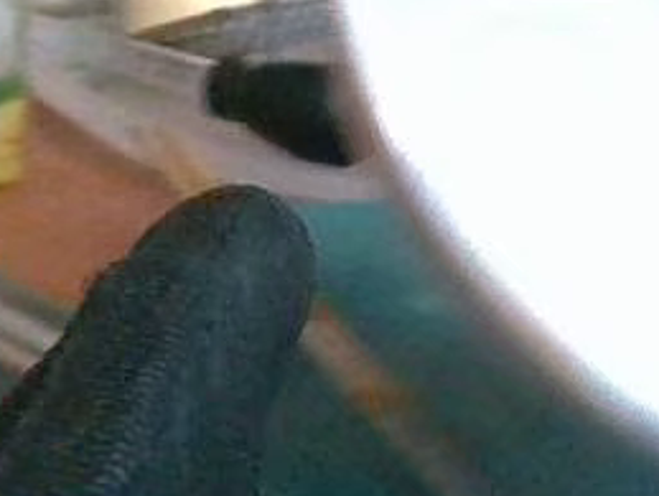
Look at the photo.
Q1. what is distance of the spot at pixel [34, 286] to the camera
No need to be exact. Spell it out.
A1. thirty-eight centimetres

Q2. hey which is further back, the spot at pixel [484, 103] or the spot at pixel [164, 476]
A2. the spot at pixel [484, 103]

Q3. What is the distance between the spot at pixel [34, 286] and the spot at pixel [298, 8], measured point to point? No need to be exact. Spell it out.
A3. twenty-four centimetres

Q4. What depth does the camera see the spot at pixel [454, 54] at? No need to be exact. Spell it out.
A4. nineteen centimetres

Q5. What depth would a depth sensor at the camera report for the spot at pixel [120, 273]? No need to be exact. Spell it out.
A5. nine centimetres

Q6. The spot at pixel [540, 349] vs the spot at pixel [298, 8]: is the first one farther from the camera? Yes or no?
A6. no

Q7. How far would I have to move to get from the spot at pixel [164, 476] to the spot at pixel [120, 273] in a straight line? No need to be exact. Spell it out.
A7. two centimetres

